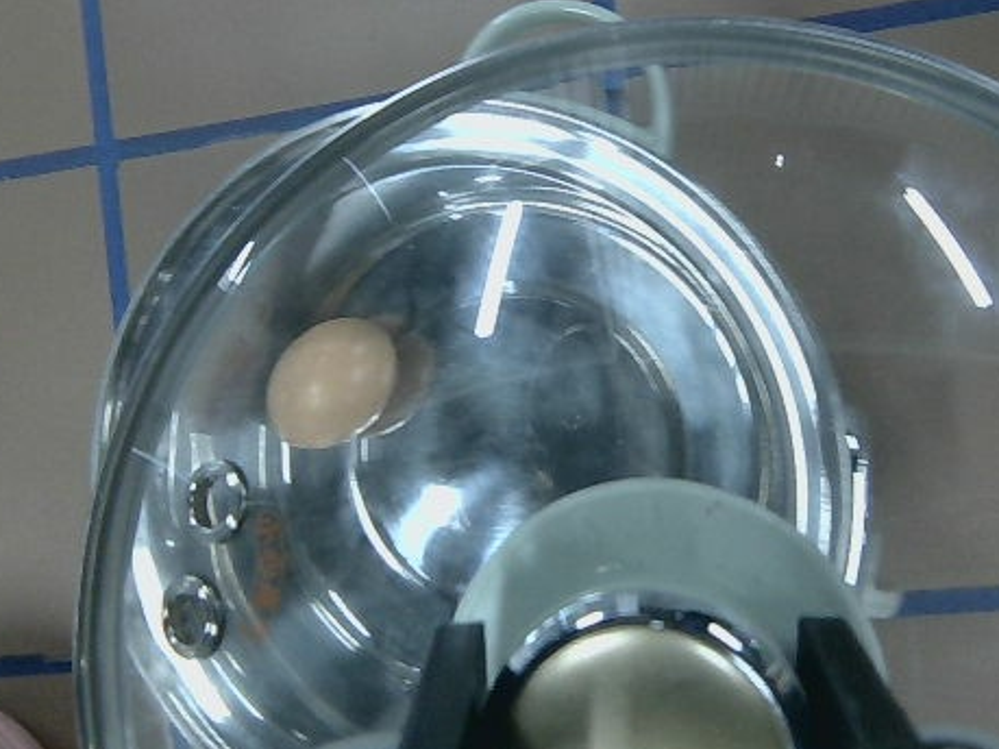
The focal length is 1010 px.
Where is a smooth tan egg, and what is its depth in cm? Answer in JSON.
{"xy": [334, 377], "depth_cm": 24.6}
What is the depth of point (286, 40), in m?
0.457
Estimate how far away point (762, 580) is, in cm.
15.4
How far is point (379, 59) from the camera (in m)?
0.449
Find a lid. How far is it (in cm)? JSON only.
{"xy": [860, 334], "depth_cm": 40.8}
